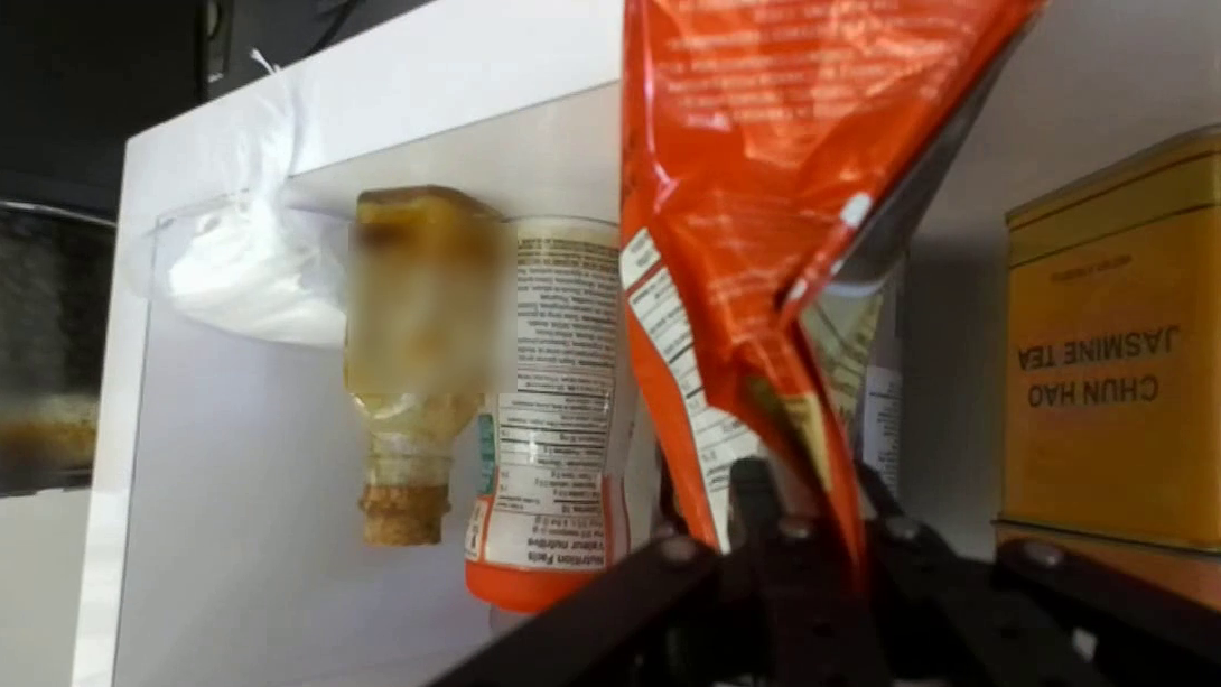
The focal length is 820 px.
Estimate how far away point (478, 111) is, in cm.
21.9
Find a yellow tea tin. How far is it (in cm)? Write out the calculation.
Position in the image: (1114, 426)
Edges: (1178, 549), (1188, 132)
Span in pixels = sqrt((1188 - 1178)^2 + (549 - 132)^2) = 417 px
Real span ≈ 9.8 cm
Depth = focal length * real span / span in pixels = 820 * 9.8 / 417 = 19.3 cm
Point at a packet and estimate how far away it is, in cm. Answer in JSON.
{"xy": [755, 202], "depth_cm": 13.0}
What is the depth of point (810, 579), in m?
0.113
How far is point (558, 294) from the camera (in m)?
0.291
